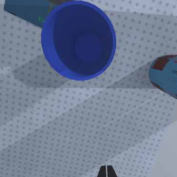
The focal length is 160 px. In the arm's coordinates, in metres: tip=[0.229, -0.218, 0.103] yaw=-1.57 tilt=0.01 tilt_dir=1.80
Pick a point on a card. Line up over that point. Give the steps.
Card: at (33, 4)
Where the gripper would land: (104, 109)
Offset right in the picture: about -0.092 m
Offset up in the picture: about 0.159 m
Picture right, in the arm's axes = (cos(yaw), sin(yaw)) = (cos(-1.57), sin(-1.57)) = (0.001, -1.000)
Picture up, in the arm's axes = (-sin(yaw), cos(yaw)) = (1.000, 0.001)
Move = offset right * picture right + offset up * picture up = -0.092 * (0.001, -1.000) + 0.159 * (1.000, 0.001) = (0.159, 0.092) m
Goal = tip + move = (0.229, -0.218) + (0.159, 0.092) = (0.388, -0.126) m
Distance to move = sqrt(0.159^2 + 0.092^2) = 0.184 m
Lined up to begin with (within 0.02 m)? 0.184 >= 0.02, so no
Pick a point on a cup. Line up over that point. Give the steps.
Cup: at (78, 40)
Where the gripper would land: (104, 109)
Offset right in the picture: about -0.034 m
Offset up in the picture: about 0.109 m
Picture right, in the arm's axes = (cos(yaw), sin(yaw)) = (cos(-1.57), sin(-1.57)) = (0.001, -1.000)
Picture up, in the arm's axes = (-sin(yaw), cos(yaw)) = (1.000, 0.001)
Move = offset right * picture right + offset up * picture up = -0.034 * (0.001, -1.000) + 0.109 * (1.000, 0.001) = (0.109, 0.034) m
Goal = tip + move = (0.229, -0.218) + (0.109, 0.034) = (0.338, -0.184) m
Distance to move = sqrt(0.109^2 + 0.034^2) = 0.114 m
Lined up to begin with (within 0.02 m)? 0.114 >= 0.02, so no
